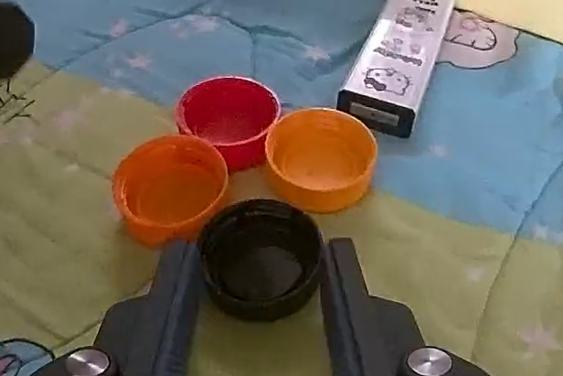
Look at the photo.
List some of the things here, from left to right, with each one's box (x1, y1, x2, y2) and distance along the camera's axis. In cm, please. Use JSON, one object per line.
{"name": "orange bottle cap", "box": [112, 135, 228, 246], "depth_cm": 14.9}
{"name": "orange bottle cap", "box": [266, 108, 377, 212], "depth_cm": 15.7}

